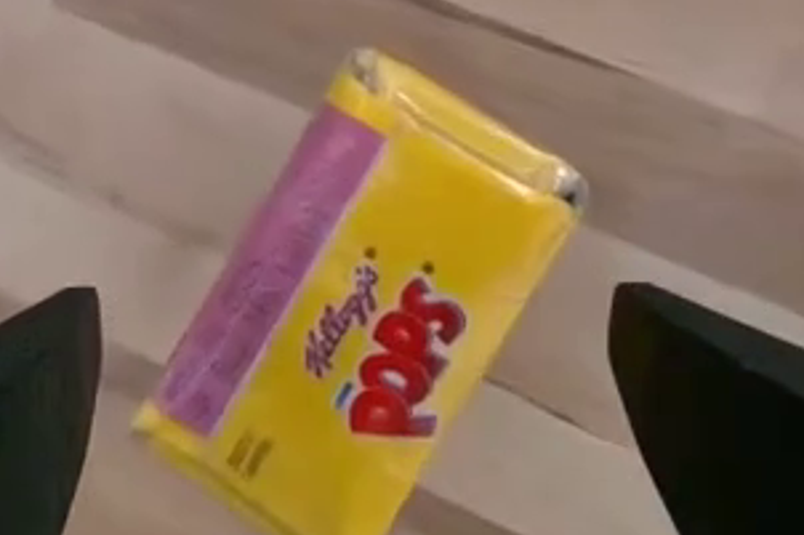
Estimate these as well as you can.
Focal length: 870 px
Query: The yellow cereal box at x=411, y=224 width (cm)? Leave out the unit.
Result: 4.1
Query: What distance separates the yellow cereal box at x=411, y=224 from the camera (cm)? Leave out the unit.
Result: 12.6
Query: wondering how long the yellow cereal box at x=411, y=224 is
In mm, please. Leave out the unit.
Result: 70
